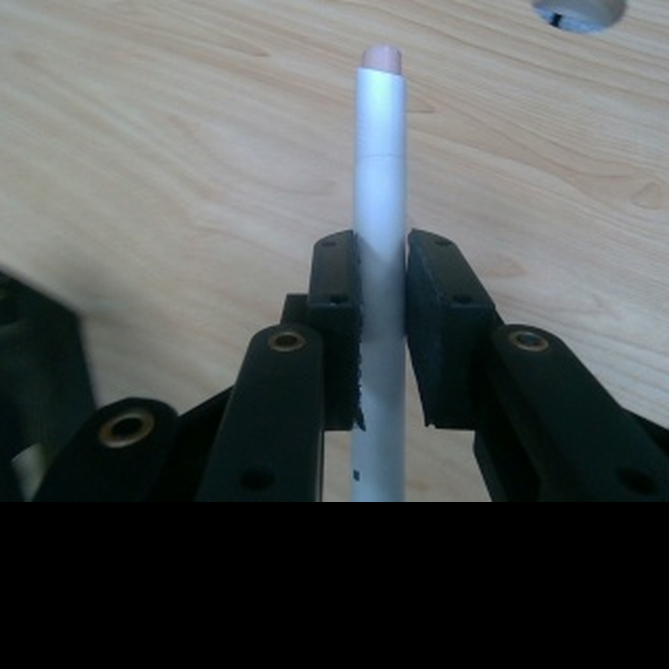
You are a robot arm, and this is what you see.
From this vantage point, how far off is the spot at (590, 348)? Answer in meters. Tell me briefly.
About 0.178 meters from the camera.
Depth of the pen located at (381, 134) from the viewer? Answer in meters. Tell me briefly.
0.099 meters, roughly.
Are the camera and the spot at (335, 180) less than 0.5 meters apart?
Yes.
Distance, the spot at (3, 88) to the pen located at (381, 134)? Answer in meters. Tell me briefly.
Close to 0.265 meters.
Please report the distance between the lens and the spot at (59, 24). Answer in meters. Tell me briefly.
Estimated at 0.276 meters.
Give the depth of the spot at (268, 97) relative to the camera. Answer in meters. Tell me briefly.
Approximately 0.240 meters.
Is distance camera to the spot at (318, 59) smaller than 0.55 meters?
Yes.
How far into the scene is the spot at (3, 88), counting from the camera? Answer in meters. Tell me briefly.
Somewhere near 0.259 meters.
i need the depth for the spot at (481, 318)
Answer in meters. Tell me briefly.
Approximately 0.074 meters.
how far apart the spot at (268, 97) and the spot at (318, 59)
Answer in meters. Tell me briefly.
Around 0.036 meters.
